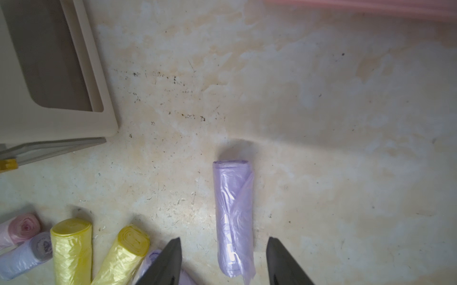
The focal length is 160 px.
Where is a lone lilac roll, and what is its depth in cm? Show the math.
Position in the image: (233, 216)
Edges: (216, 223), (252, 221)
Size in the image = √((252 − 216)² + (223 − 221)²) = 36 px
Physical size ≈ 3.5 cm
Distance from the camera = focal length × physical size / size in the image = 160 × 3.5 / 36 = 15.6 cm
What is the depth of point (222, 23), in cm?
15.4
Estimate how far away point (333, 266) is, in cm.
16.9
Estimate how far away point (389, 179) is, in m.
0.15
